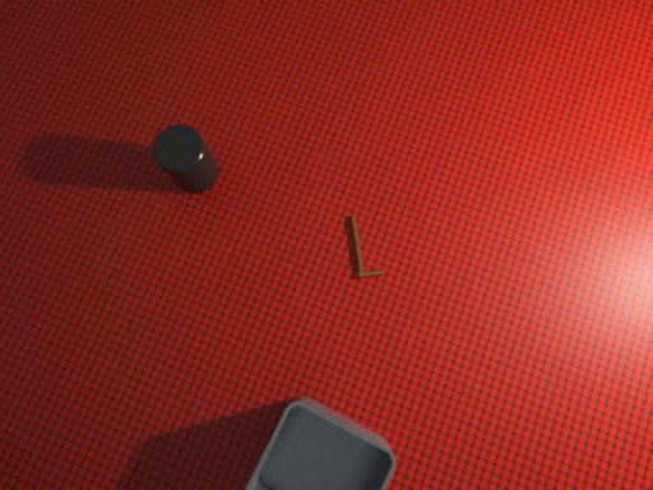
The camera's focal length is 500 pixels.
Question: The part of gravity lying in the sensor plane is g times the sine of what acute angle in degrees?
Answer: 13 degrees

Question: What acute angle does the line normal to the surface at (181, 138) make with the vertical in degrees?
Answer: 0 degrees

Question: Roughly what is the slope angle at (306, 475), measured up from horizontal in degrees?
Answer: 0 degrees

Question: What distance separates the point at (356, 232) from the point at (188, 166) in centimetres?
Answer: 18 centimetres

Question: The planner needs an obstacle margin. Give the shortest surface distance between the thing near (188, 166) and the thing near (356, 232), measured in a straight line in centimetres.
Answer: 15 centimetres

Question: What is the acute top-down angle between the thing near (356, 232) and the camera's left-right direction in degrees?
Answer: 83 degrees

